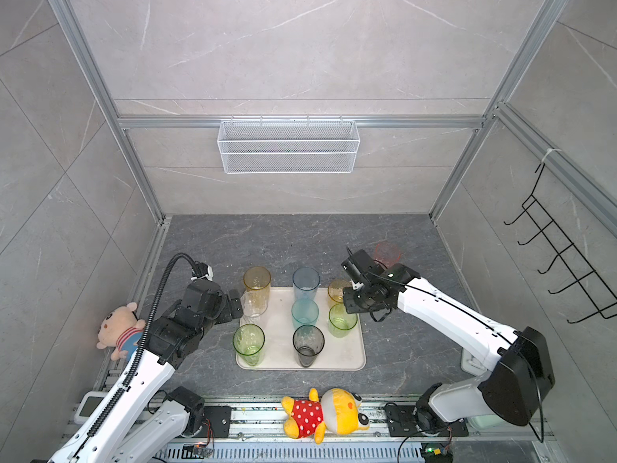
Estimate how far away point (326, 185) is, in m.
1.168
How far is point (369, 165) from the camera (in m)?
1.074
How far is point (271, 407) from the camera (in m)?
0.782
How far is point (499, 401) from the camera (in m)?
0.445
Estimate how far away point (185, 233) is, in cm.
117.8
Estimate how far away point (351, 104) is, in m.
0.913
